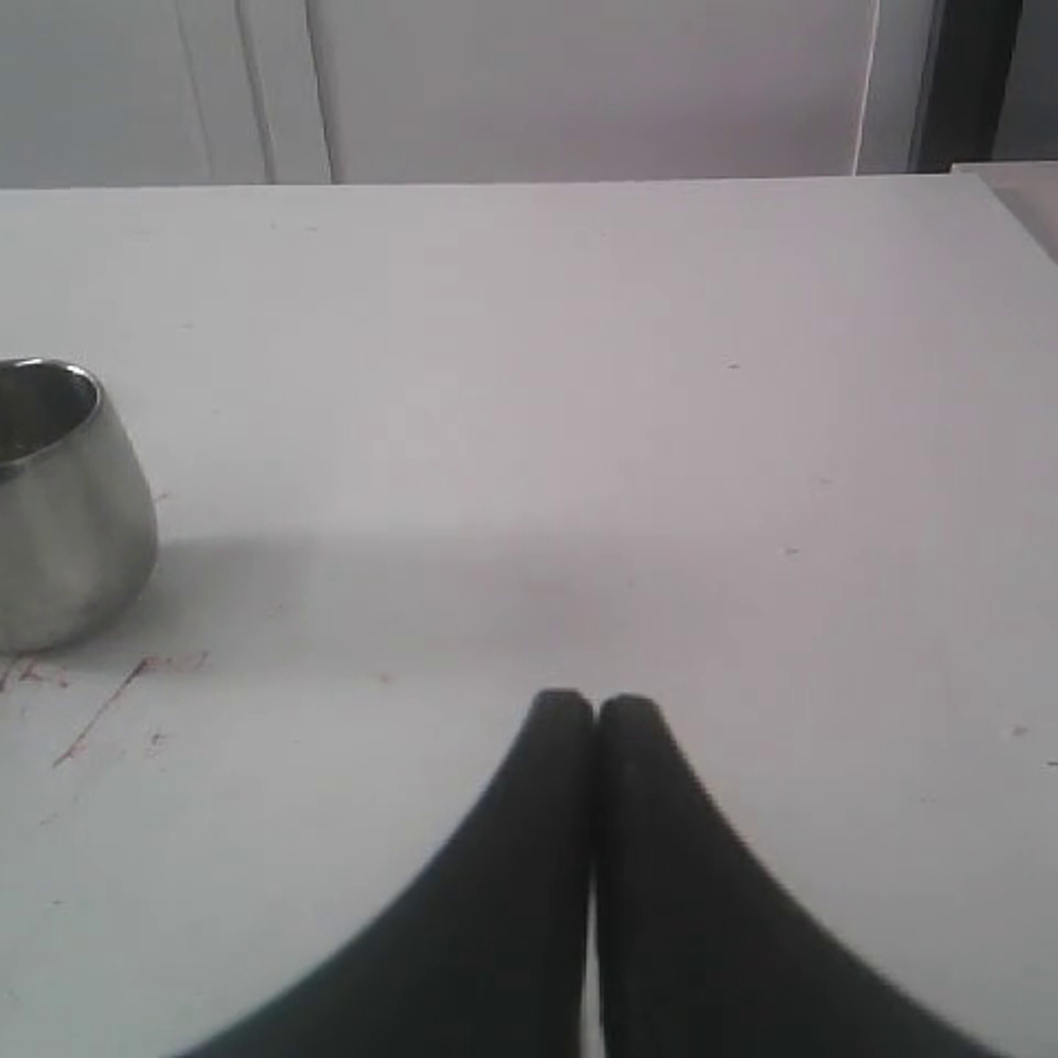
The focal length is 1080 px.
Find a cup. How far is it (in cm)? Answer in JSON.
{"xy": [23, 505], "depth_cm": 33.5}
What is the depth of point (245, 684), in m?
0.363
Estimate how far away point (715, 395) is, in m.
0.507
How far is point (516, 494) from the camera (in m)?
0.448
